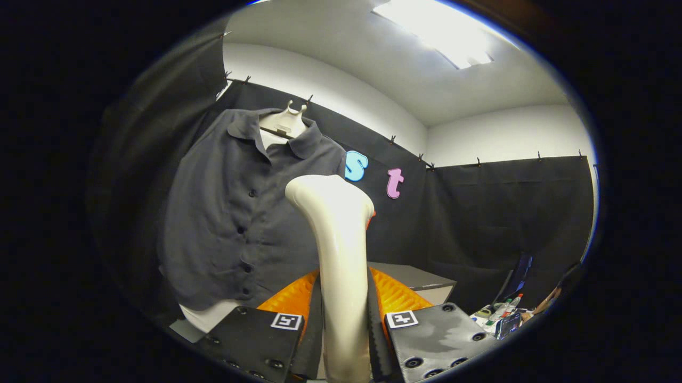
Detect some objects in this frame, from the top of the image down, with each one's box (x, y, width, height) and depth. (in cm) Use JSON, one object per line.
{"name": "white clothes hanger", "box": [259, 100, 48, 39], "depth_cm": 43.3}
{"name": "dark gray button shirt", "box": [159, 109, 187, 201], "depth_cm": 31.5}
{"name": "blue letter s", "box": [345, 151, 23, 31], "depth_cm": 122.4}

